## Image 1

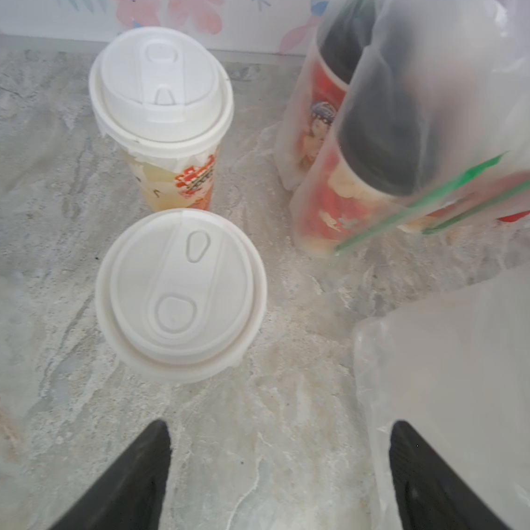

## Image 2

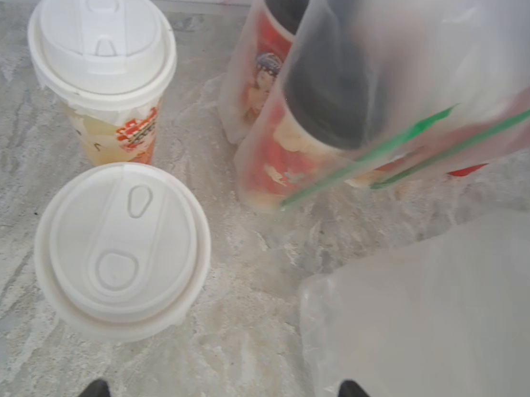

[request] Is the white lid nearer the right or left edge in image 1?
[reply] left
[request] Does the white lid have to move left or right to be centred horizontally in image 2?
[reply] right
